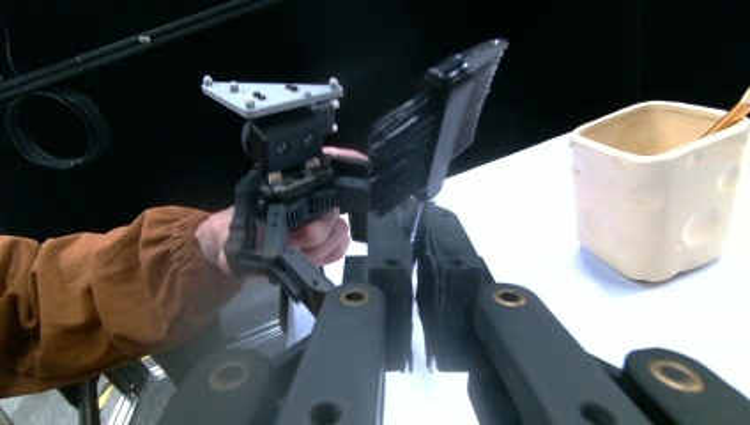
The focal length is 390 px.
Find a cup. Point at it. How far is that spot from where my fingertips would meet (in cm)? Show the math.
Where the fingertips would meet: at (404, 241), depth ≈ 11.2 cm
Cup: at (655, 172), depth ≈ 23.7 cm
Forward = object depth - fingertip depth = 23.7 - 11.2 = 12.5 cm
Right of the fingertips ≈ 16.7 cm
Down from the fingertips ≈ -3.3 cm
Straight-line distance = √(forward² + right² + down²) = √(12.5² + 16.7² + (-3.3)²) = 21.1 cm
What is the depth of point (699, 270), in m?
0.285
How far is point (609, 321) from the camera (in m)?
0.273
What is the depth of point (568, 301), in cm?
29.8
